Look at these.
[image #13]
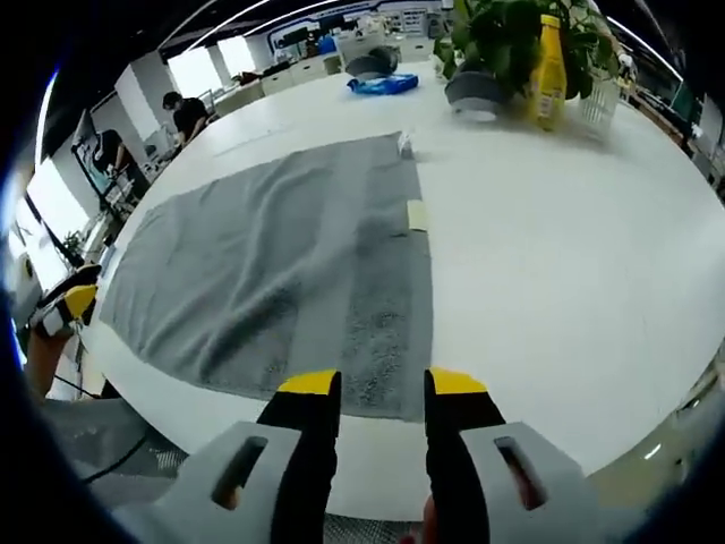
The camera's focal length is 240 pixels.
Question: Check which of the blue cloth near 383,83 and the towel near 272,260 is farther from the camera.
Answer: the blue cloth

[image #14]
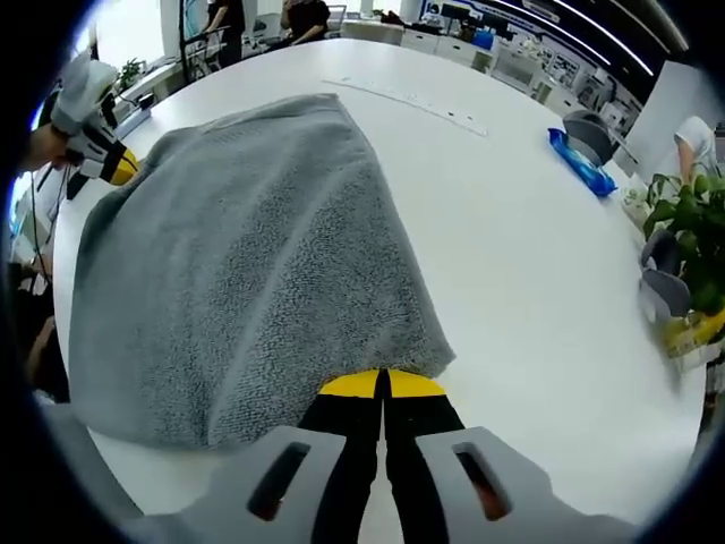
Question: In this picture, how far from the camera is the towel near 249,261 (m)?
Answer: 0.133 m

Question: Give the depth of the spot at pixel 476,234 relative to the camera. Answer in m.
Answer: 0.175 m

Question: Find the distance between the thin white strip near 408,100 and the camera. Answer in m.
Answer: 0.296 m

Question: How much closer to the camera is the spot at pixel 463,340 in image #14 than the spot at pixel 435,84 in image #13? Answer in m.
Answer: 0.325 m

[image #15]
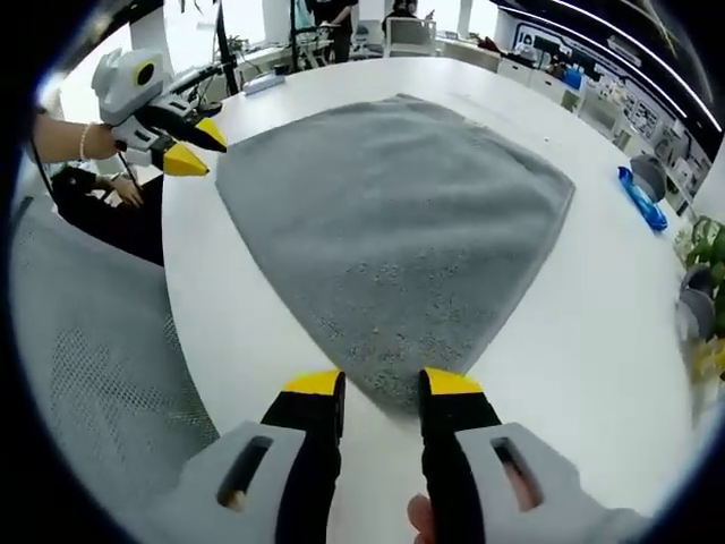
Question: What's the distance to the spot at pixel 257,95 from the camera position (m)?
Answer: 0.427 m

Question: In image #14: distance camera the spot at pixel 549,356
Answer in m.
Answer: 0.131 m

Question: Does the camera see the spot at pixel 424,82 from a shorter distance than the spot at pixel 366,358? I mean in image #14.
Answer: nope

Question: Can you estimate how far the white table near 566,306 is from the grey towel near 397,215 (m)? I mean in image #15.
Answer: 0.167 m

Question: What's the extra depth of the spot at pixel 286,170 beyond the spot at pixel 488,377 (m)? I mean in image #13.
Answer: 0.183 m

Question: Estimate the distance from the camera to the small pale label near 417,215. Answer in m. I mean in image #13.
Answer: 0.210 m

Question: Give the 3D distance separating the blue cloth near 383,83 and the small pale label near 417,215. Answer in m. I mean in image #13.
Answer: 0.426 m

